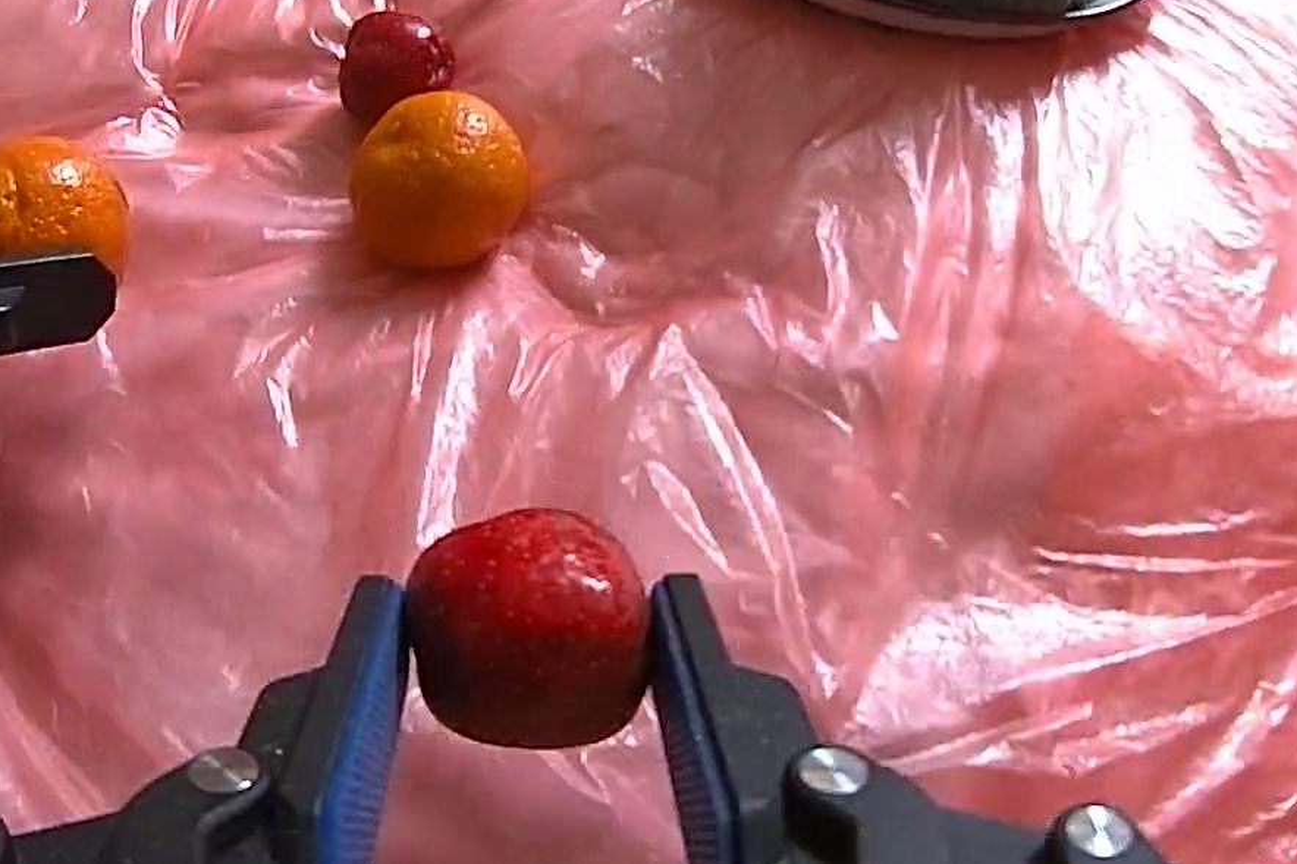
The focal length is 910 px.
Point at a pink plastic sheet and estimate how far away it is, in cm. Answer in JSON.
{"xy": [1052, 405], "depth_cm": 16.5}
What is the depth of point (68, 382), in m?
0.20
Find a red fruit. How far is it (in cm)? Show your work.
Location: (523, 610)
Endpoints: (408, 628), (646, 628)
Size in pixels = 646 - 408 = 238 px
True size ≈ 3.1 cm
Depth = focal length * true size / size in pixels = 910 * 3.1 / 238 = 11.9 cm
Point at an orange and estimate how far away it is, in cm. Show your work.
Location: (442, 179)
Endpoints: (349, 179), (530, 179)
Size in pixels = 530 - 349 = 181 px
True size ≈ 4.4 cm
Depth = focal length * true size / size in pixels = 910 * 4.4 / 181 = 22.1 cm
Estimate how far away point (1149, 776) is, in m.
0.12
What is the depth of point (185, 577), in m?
0.18
